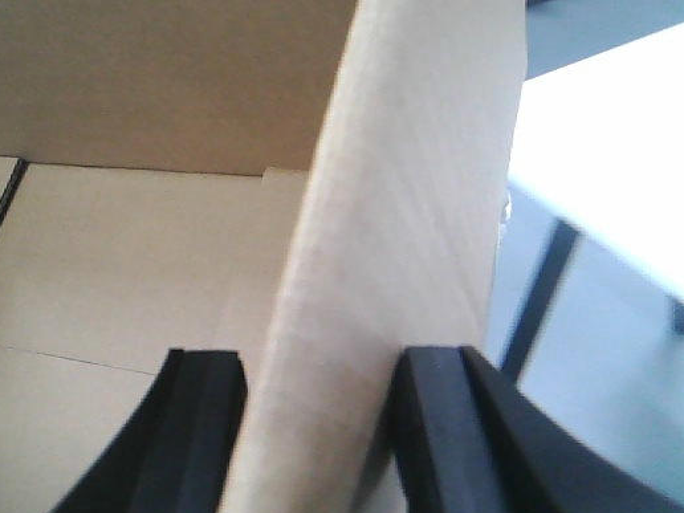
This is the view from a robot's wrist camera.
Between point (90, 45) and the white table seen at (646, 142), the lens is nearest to point (90, 45).
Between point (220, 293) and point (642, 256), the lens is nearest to point (220, 293).
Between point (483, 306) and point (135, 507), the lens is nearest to point (135, 507).
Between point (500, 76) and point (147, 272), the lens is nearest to point (500, 76).
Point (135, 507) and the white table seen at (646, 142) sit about 78.0 cm from each other.
